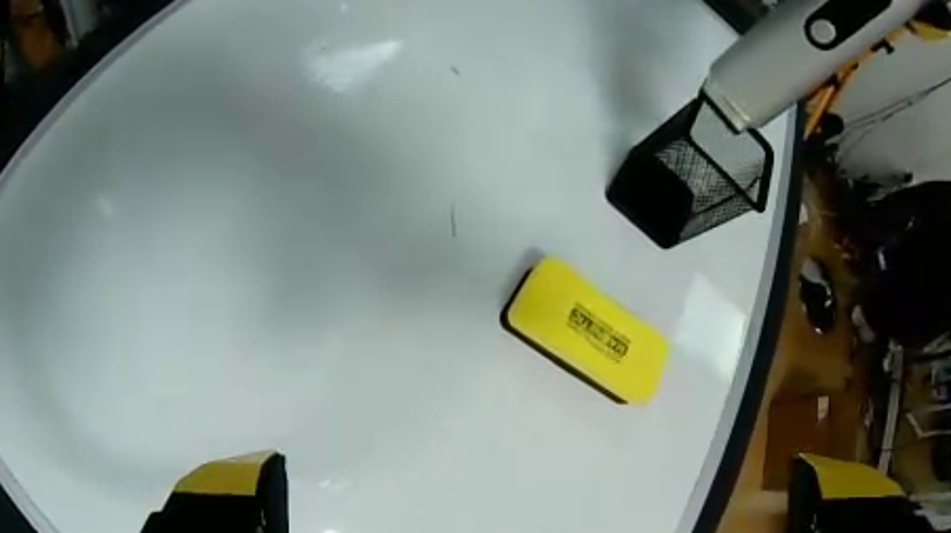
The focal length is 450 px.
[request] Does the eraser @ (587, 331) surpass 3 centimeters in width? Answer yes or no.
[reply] yes
